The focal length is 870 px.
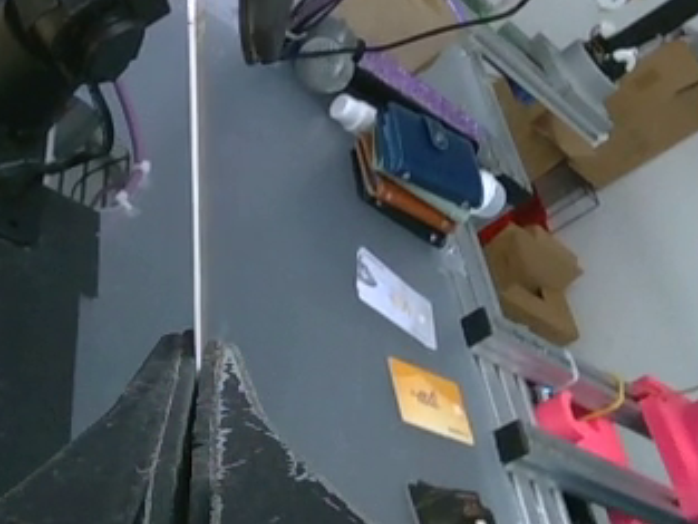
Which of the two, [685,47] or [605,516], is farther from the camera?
[685,47]

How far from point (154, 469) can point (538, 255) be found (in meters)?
2.882

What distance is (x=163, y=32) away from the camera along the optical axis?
0.683m

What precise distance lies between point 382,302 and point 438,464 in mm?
137

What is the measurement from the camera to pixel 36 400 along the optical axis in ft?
1.339

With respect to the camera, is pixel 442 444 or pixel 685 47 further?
pixel 685 47

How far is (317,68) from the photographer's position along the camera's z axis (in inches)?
32.02

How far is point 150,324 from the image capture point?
496 millimetres

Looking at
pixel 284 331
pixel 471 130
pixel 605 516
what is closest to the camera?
pixel 284 331

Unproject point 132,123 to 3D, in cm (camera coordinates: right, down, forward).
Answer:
(-14.3, -9.2, 56.1)

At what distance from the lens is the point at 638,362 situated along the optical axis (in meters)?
2.816

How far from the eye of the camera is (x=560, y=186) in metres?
3.180

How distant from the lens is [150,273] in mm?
520

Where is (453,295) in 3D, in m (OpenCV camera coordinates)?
(0.094, 0.030, 0.822)

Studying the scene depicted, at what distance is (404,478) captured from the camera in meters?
0.609

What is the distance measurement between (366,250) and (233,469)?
65.5 cm

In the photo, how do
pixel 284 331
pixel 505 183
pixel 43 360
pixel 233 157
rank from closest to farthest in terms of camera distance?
1. pixel 43 360
2. pixel 284 331
3. pixel 233 157
4. pixel 505 183

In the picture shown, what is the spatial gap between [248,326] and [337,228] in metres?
0.184

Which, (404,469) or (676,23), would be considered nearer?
(404,469)

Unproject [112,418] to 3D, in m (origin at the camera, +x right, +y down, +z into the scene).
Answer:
(-0.028, 0.018, 0.101)

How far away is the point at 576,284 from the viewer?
10.107ft

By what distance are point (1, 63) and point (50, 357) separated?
0.161 m

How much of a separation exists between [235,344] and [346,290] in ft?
0.517
